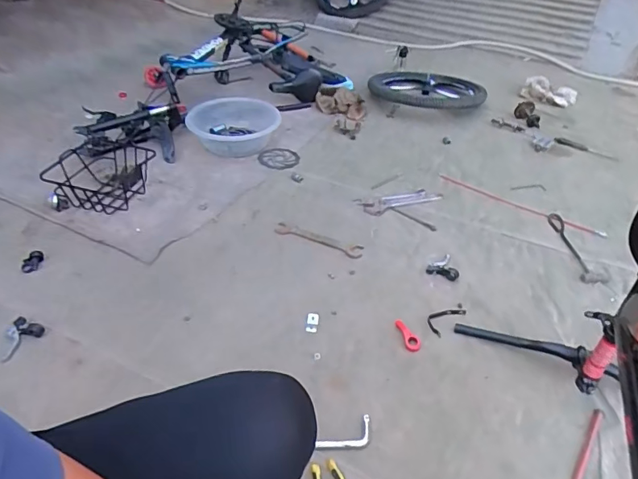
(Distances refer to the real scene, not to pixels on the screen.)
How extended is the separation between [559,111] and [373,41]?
3.683ft

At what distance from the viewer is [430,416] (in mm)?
904

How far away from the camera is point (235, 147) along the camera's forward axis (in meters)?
1.631

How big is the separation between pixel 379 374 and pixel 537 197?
85.8cm

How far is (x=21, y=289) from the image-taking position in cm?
112.9

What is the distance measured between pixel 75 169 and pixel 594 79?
2159mm

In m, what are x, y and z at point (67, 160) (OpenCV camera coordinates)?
(-0.815, -0.257, 1.473)

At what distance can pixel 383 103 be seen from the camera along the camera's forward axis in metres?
1.863

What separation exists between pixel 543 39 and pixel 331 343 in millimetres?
1893

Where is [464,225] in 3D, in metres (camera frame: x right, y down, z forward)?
(0.433, -0.041, 1.350)

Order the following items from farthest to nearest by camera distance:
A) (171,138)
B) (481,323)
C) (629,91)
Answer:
(629,91) → (171,138) → (481,323)

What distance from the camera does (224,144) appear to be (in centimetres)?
162.5

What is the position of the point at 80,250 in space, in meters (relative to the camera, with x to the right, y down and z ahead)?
(-0.658, 0.031, 1.256)

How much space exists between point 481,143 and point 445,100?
0.217 metres

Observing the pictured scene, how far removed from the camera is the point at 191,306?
1.088m

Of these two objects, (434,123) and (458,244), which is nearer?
(458,244)

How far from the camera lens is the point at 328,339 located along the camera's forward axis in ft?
3.426

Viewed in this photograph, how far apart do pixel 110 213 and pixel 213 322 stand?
58.4cm

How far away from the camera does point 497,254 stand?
4.156ft

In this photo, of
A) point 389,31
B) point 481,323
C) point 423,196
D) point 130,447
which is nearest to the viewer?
point 130,447

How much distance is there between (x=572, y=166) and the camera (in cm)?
160.0

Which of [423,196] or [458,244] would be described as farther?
[423,196]

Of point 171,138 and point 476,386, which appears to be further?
point 171,138
